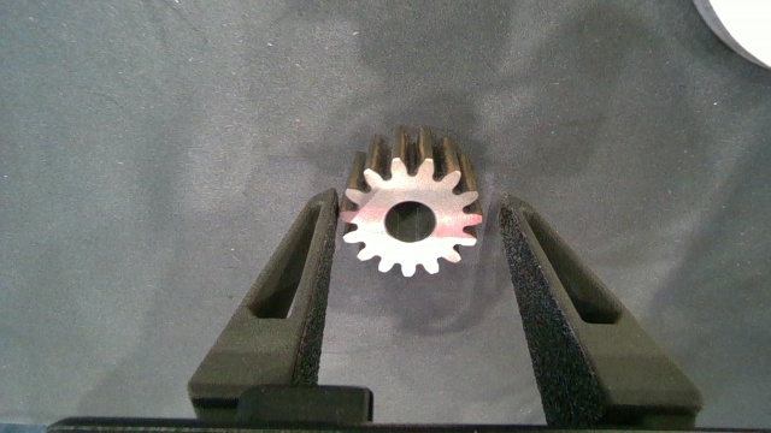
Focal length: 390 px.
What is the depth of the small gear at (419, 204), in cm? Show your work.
Actual span ≈ 4.0 cm
Endpoints: (348, 183), (480, 222)
Span in pixels = √((480 - 348)² + (222 - 183)²) = 138 px
Depth = focal length · actual span / span in pixels = 390 · 4.0 / 138 = 11.3 cm
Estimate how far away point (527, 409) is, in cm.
21.0
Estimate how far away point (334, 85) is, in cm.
11.8
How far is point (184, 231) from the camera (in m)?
0.150
